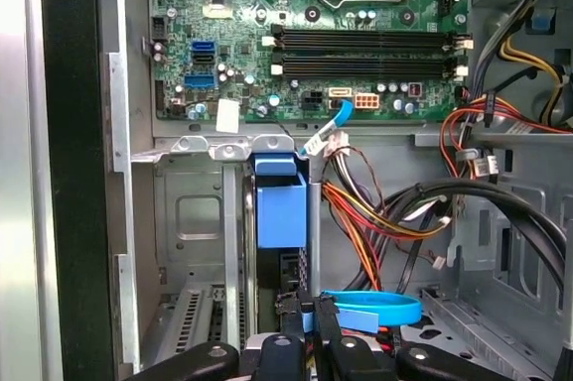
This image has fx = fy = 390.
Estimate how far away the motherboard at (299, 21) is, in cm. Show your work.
Actual size ≈ 24.4 cm
Endpoints: (151, 21), (466, 21)
Apparent size = 466 − 151 = 315 px
Depth = focal length × actual size ÷ apparent size = 390 × 24.4 ÷ 315 = 30.2 cm
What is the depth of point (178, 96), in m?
0.296
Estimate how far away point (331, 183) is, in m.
0.300
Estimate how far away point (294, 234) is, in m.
0.170
